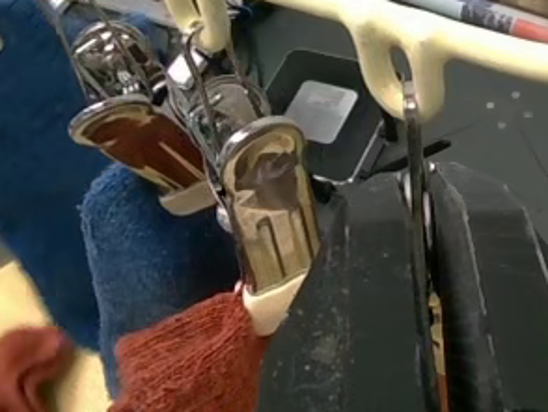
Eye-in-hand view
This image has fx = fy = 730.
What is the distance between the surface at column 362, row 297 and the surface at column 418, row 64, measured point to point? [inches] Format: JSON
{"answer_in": 1.6}
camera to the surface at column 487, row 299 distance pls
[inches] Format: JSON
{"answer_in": 2.7}
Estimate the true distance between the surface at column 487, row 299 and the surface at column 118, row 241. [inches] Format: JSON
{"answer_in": 3.9}
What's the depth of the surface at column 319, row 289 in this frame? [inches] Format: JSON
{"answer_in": 2.8}
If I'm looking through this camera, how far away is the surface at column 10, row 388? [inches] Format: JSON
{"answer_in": 14.4}
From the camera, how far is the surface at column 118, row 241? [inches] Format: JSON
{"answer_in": 6.0}
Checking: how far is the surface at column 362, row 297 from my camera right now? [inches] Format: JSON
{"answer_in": 2.7}
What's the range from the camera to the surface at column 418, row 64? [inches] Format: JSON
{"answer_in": 3.8}
